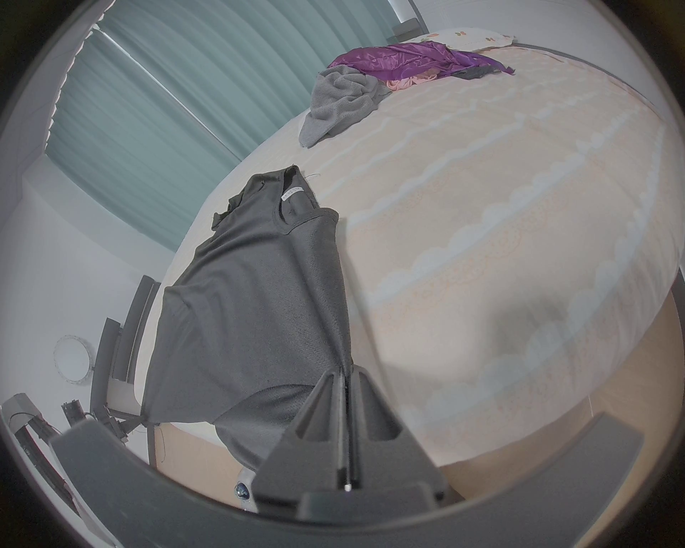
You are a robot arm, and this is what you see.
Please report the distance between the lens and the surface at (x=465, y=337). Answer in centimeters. Somewhere near 8.2 cm.
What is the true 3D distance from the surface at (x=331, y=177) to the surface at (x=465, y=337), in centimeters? They're about 23.2 cm apart.
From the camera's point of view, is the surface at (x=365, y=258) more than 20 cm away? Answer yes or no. no
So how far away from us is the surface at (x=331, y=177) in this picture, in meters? About 0.230 m from the camera.
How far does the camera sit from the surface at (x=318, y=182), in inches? I'd say 9.6 in.
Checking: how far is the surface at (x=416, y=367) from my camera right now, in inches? Looks like 3.5 in.
